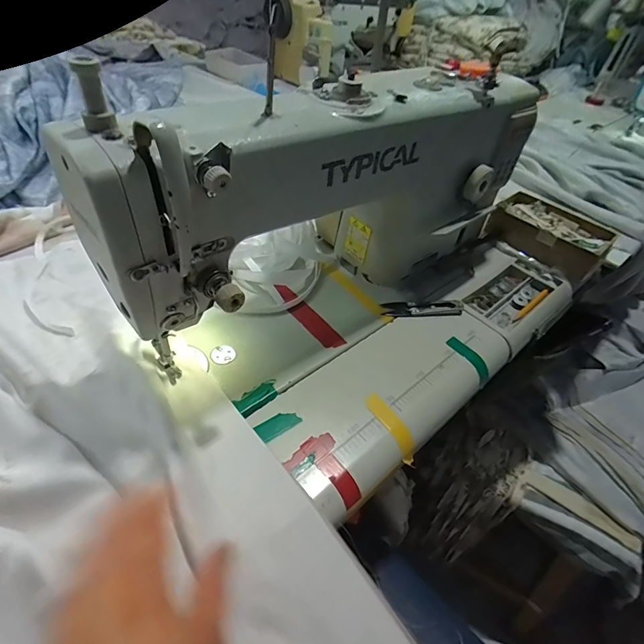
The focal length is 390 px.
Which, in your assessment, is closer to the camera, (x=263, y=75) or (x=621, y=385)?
(x=621, y=385)

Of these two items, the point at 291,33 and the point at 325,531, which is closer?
the point at 325,531

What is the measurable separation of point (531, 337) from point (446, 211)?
19.4cm

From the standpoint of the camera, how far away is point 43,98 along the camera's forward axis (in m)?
0.63

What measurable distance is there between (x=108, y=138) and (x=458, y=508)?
74.2 cm

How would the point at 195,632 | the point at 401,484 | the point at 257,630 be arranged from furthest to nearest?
the point at 401,484 → the point at 257,630 → the point at 195,632

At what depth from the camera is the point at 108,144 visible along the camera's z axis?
8.75 inches

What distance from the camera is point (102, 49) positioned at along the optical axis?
46.85 inches

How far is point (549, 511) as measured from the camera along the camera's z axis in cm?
65.5

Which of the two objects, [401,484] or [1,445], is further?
[401,484]

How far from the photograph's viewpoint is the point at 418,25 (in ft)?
4.56

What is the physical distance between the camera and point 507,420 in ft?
2.51

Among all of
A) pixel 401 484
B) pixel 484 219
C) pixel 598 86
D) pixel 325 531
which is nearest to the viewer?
pixel 325 531

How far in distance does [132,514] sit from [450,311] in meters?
0.38

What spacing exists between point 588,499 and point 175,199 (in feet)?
2.63

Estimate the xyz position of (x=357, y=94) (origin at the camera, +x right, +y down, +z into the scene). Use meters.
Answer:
(0.030, -0.188, 0.325)

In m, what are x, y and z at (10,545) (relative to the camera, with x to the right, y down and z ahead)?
(-0.195, 0.140, 0.247)

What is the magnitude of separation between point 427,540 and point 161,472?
642 mm

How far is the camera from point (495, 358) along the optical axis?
46.1 cm

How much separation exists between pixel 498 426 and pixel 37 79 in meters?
1.02

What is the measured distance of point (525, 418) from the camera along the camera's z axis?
2.536 feet

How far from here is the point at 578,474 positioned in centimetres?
69.5

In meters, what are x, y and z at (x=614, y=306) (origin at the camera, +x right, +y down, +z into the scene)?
(0.668, -0.036, 0.899)
